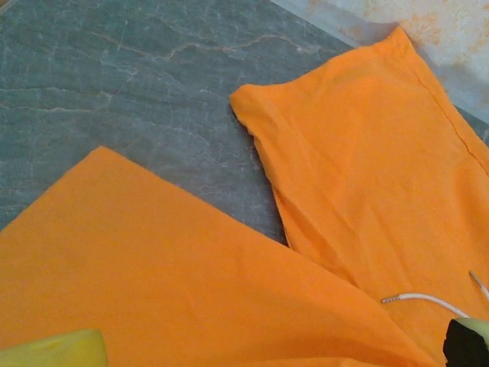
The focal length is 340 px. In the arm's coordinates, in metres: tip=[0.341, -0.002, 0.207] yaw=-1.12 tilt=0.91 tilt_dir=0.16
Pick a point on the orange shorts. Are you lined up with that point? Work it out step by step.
Orange shorts: pixel (212, 315)
Spot straight below the gripper: (192, 350)
Error right in the image ≈ 0.013 m
Error up in the image ≈ 0.026 m
Image right, in the arm's axes = (cos(yaw), sin(yaw)) = (cos(-1.12), sin(-1.12)) = (0.436, -0.900)
Image up, in the arm's axes = (-sin(yaw), cos(yaw)) = (0.900, 0.436)
Move = error right * image right + error up * image up = 0.013 * (0.436, -0.900) + 0.026 * (0.900, 0.436) = (0.029, 0.000) m
Goal = tip + move = (0.341, -0.002) + (0.029, 0.000) = (0.370, -0.002) m
Length of the move = sqrt(0.029^2 + 0.000^2) = 0.029 m
Lined up (within 0.02 m)? 0.029 >= 0.02, so no
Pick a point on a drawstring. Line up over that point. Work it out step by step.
Drawstring: pixel (432, 299)
Spot straight below the gripper: (192, 350)
Error right in the image ≈ 0.234 m
Error up in the image ≈ 0.048 m
Image right, in the arm's axes = (cos(yaw), sin(yaw)) = (cos(-1.12), sin(-1.12)) = (0.436, -0.900)
Image up, in the arm's axes = (-sin(yaw), cos(yaw)) = (0.900, 0.436)
Move = error right * image right + error up * image up = 0.234 * (0.436, -0.900) + 0.048 * (0.900, 0.436) = (0.145, -0.190) m
Goal = tip + move = (0.341, -0.002) + (0.145, -0.190) = (0.486, -0.192) m
Length of the move = sqrt(0.145^2 + (-0.190)^2) = 0.239 m
Lined up before moving (within 0.02 m)? 0.239 >= 0.02, so no
